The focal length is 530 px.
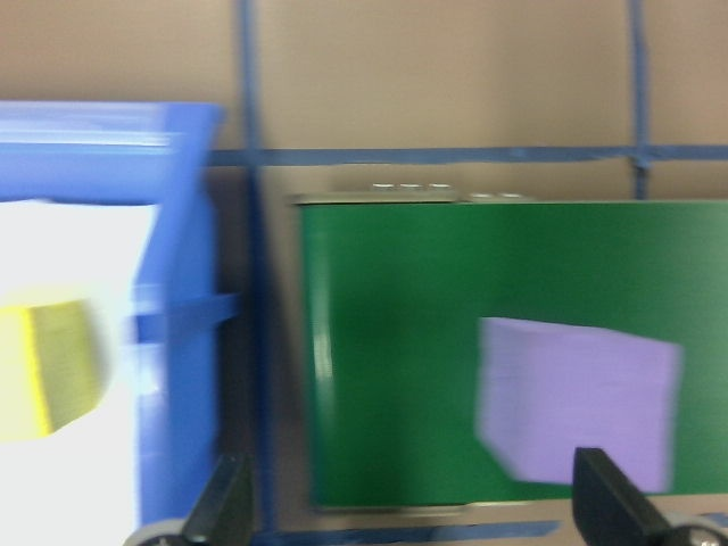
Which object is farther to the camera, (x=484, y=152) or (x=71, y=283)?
(x=484, y=152)

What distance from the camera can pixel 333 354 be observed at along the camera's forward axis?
0.868ft

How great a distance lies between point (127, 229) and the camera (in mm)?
296

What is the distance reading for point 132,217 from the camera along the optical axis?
0.297 meters

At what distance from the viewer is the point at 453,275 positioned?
26.4 cm

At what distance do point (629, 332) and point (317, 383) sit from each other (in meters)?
0.160

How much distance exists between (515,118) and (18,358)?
0.981ft

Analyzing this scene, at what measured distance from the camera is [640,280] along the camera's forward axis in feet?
0.870

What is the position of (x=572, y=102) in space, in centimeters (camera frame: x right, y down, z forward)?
(12.8, -10.7, 33.1)

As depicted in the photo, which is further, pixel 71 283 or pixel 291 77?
pixel 291 77

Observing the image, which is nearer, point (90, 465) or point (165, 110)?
point (165, 110)

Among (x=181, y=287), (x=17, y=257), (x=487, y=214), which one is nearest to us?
(x=181, y=287)

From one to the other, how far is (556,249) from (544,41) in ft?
0.493

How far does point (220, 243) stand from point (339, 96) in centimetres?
11.8

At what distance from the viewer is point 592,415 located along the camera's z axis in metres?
0.264

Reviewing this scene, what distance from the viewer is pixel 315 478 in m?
0.265

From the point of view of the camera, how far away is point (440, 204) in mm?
261

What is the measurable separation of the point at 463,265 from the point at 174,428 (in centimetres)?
15.1

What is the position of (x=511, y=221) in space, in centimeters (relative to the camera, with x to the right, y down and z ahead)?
(7.1, -2.6, 26.2)

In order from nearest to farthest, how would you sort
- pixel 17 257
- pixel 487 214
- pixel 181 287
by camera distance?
pixel 181 287
pixel 487 214
pixel 17 257

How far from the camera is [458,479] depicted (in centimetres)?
26.4

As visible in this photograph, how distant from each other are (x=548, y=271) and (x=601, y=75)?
0.496 feet

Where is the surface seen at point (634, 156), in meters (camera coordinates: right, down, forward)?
(0.168, -0.074, 0.332)
